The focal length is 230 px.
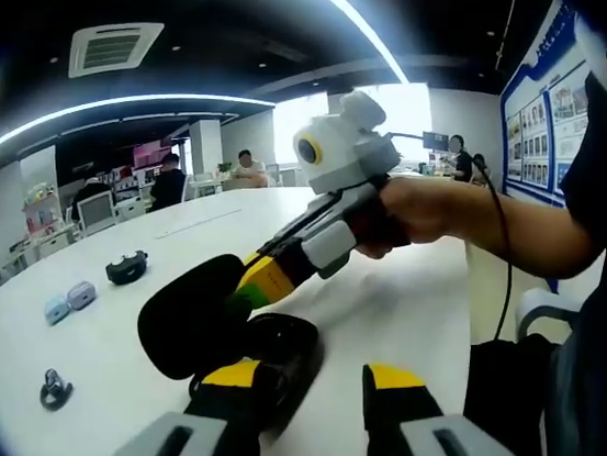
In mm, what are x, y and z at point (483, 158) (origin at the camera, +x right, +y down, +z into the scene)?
(3307, -1415, 3234)

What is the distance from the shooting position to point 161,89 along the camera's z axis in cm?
300.0

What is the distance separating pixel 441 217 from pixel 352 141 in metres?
0.10

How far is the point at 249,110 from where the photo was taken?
5626 mm

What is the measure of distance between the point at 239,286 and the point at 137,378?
0.363 ft

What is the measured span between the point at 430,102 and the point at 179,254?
5045mm

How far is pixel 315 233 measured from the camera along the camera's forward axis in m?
0.15

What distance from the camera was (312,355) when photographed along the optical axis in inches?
5.40

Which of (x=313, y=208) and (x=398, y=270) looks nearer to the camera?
(x=313, y=208)

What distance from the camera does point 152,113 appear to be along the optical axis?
154.00 inches

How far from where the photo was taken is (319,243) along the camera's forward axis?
5.67 inches

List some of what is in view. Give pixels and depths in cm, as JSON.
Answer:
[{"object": "open earbud case", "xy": [231, 334], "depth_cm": 13.3}]

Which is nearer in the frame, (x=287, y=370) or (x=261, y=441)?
(x=261, y=441)

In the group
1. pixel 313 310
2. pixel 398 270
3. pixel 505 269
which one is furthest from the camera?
pixel 505 269

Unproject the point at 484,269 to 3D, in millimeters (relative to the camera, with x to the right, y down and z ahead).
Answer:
(1608, 321, 1577)

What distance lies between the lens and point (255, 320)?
153mm

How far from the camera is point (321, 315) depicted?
0.18 meters

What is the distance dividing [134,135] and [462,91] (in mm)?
7670
